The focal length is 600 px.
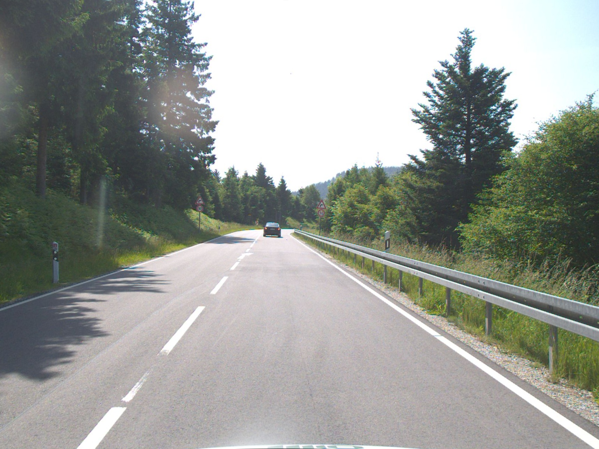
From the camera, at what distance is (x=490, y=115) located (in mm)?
34608

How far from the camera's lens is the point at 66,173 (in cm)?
3971

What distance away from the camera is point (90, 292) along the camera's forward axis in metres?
13.2

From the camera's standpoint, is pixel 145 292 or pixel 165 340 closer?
pixel 165 340

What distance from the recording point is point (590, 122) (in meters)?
19.4

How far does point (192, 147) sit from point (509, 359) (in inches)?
2430

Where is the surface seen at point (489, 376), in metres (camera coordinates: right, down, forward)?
(1.96, 1.50, 6.30)

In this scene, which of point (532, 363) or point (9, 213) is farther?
point (9, 213)

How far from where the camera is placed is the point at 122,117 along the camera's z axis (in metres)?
41.3

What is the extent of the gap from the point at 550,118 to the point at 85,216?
20.8 meters

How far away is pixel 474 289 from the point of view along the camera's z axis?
9156 mm

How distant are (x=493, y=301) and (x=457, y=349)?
1094 mm

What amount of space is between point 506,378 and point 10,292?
10587 mm

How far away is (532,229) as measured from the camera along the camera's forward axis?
2332cm

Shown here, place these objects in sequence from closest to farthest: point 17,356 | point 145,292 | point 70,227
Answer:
point 17,356 < point 145,292 < point 70,227

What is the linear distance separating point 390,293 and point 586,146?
9.91 meters

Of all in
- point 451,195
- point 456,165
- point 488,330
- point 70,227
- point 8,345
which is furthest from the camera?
point 456,165

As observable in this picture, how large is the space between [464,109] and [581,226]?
19.4 metres

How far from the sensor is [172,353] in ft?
22.8

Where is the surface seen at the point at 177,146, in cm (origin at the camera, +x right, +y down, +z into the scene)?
(-1266, -767, 6212)

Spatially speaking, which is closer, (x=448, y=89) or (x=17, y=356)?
(x=17, y=356)

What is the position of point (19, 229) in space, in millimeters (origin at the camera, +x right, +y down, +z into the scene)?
(-8860, 157, 18874)

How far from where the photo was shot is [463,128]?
37.1m
